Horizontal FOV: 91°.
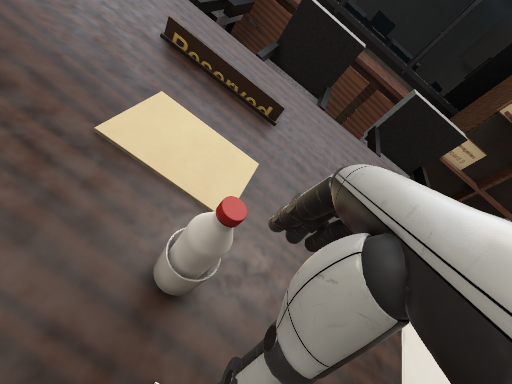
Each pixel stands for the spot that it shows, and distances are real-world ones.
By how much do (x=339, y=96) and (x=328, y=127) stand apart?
5.302 ft

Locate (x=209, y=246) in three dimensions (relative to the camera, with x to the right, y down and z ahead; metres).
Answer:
(-0.058, 0.068, 0.315)

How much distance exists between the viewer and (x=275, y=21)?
2.34m

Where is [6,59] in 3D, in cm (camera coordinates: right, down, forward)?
(-51.7, -27.5, 52.1)

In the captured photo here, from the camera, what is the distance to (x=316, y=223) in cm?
26.2

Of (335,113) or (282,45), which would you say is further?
(335,113)

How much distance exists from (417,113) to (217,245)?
213.8 cm

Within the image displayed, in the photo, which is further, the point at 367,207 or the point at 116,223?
the point at 116,223

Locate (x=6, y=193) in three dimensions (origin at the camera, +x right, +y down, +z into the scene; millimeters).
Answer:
(-392, 2, 396)

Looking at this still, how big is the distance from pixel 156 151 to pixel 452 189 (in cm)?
338.2

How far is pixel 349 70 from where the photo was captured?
2.39 metres

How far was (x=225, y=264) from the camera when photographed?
52.4 cm

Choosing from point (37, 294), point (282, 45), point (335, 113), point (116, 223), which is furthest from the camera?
point (335, 113)

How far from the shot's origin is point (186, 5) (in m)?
1.11

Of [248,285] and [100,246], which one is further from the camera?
[248,285]

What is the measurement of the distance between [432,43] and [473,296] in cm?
339.9

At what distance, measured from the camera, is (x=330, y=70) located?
193.4cm

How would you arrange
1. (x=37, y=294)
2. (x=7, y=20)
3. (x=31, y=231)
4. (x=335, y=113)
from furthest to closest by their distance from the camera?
(x=335, y=113) > (x=7, y=20) > (x=31, y=231) > (x=37, y=294)

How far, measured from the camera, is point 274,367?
0.387 feet

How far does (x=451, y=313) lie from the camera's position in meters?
0.07

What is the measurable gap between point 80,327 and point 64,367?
46 millimetres

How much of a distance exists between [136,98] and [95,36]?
239 mm

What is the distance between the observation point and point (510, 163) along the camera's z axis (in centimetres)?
252.5
